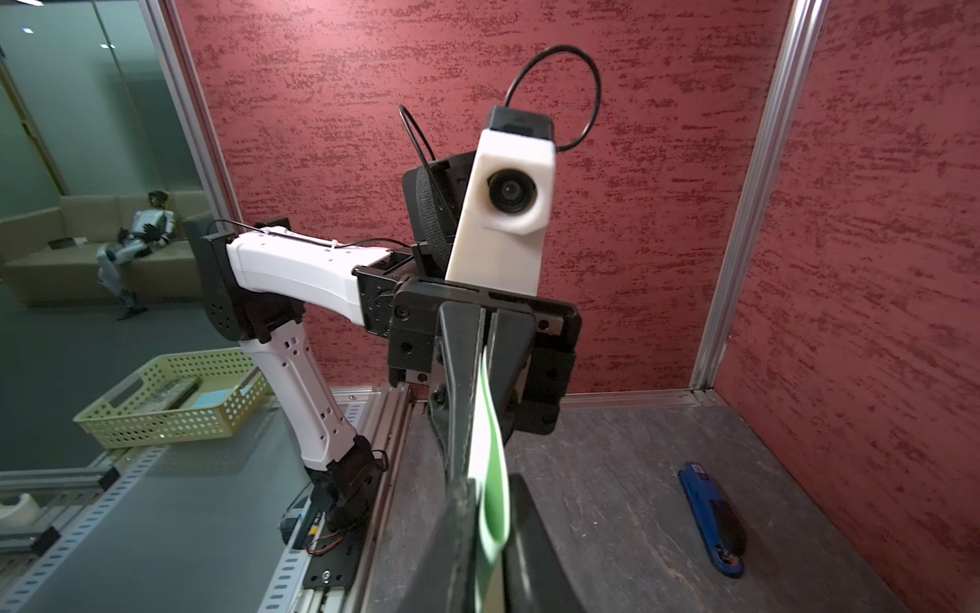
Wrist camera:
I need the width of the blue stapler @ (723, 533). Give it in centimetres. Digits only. 5.6
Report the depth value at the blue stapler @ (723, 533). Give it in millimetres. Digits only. 485
